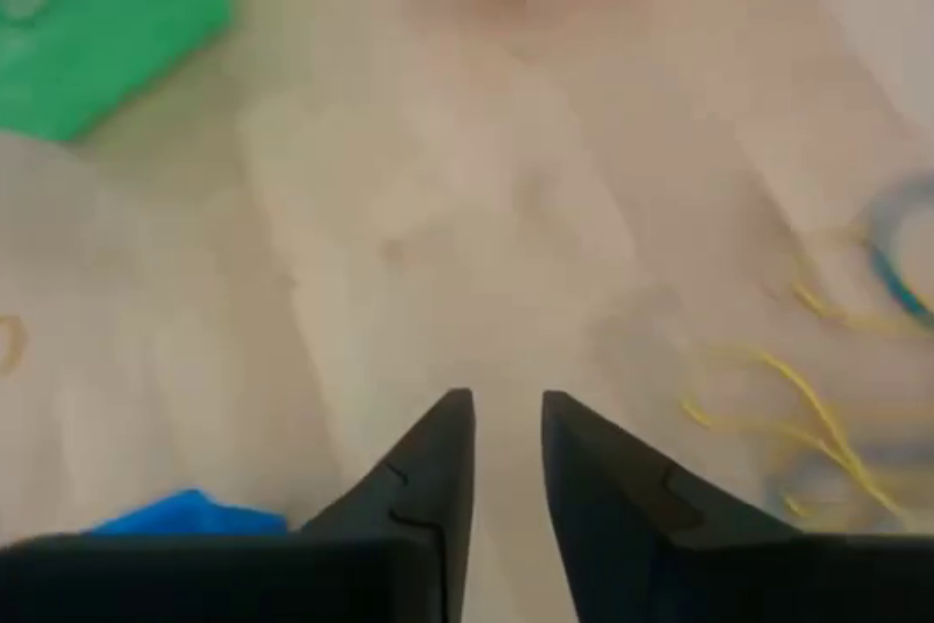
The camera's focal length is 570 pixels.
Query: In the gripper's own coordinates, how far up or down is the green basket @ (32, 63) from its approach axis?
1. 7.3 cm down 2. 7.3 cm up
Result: 2
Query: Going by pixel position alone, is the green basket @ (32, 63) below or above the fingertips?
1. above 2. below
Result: 1
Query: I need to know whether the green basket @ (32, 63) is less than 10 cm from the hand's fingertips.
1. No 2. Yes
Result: 1
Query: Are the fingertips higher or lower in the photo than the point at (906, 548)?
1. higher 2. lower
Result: 1
